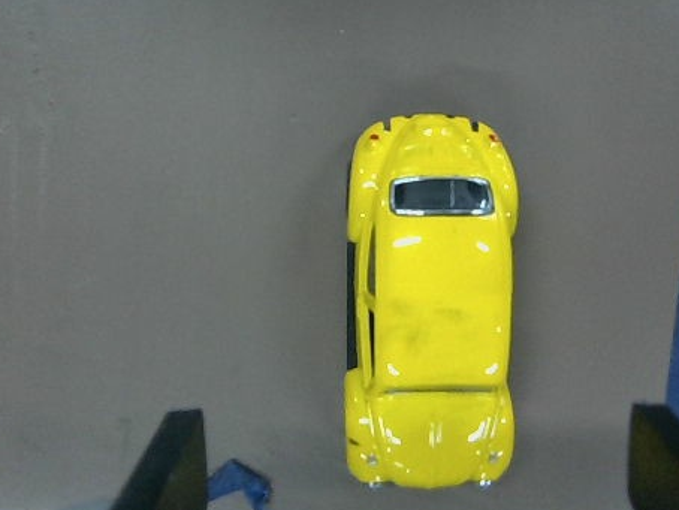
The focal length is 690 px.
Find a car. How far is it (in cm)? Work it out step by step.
Pixel: (434, 184)
Opposite edges: (428, 487), (434, 114)
Span in the image = √((434 - 428)² + (487 - 114)²) = 373 px
Actual span ≈ 10.1 cm
Depth = focal length × actual span / span in the image = 690 × 10.1 / 373 = 18.7 cm
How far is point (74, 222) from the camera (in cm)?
20.4
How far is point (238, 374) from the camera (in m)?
0.209
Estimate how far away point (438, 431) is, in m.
0.183
